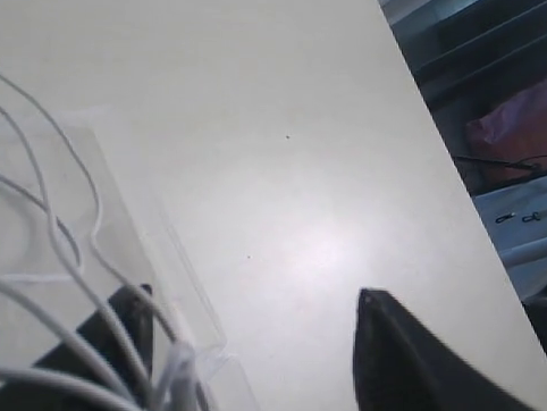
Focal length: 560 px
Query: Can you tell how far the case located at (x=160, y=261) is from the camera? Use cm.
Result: About 20.4cm.
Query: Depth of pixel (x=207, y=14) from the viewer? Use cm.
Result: Somewhere near 29.0cm.
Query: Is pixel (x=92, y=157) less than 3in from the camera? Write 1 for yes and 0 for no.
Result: 0
